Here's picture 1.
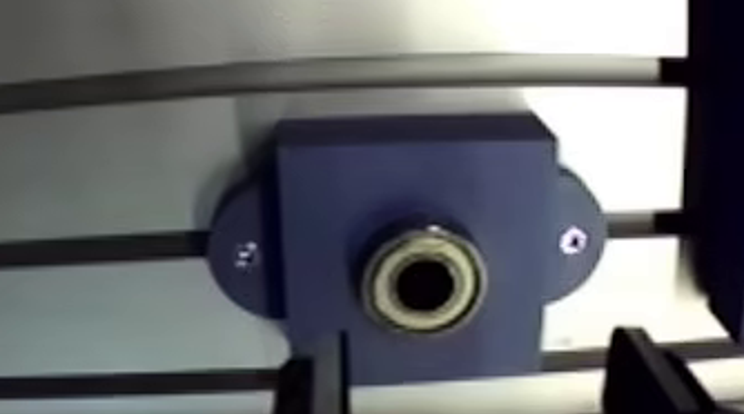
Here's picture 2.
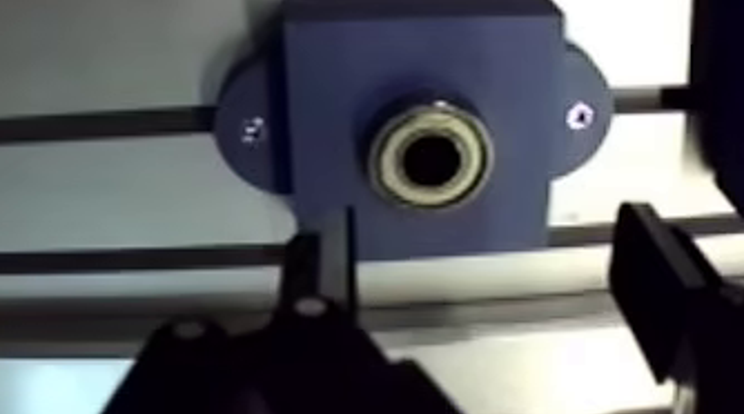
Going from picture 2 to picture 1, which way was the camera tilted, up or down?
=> Up
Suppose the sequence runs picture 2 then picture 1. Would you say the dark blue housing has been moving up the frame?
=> No
